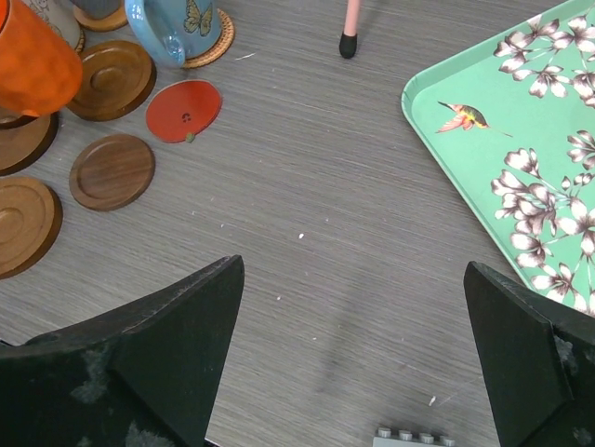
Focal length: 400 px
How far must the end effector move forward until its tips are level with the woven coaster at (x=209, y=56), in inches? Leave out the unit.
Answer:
14.5
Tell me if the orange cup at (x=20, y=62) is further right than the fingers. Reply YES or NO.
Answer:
NO
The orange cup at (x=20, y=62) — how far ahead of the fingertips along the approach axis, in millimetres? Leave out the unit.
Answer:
230
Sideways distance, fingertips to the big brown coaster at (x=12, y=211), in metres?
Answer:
left 0.352
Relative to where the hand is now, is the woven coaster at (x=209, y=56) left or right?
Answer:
left
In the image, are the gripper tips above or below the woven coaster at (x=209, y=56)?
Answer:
below
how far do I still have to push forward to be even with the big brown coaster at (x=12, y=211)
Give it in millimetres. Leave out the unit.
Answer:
186
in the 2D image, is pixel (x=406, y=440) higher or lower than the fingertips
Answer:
lower
